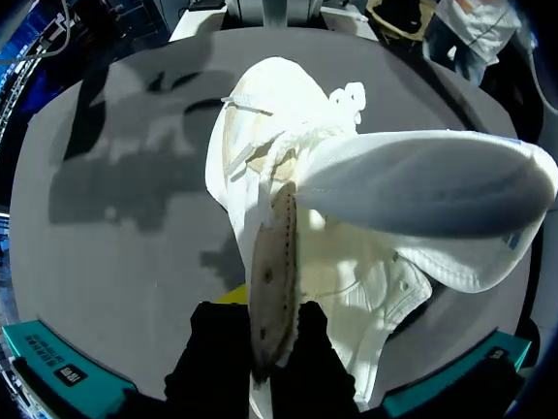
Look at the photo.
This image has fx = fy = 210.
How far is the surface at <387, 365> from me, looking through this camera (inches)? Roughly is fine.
8 in
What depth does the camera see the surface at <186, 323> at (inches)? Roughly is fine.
8 in
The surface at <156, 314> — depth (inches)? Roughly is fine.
8 in
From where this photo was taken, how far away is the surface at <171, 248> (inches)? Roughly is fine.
8 in
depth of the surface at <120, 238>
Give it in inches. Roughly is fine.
8 in
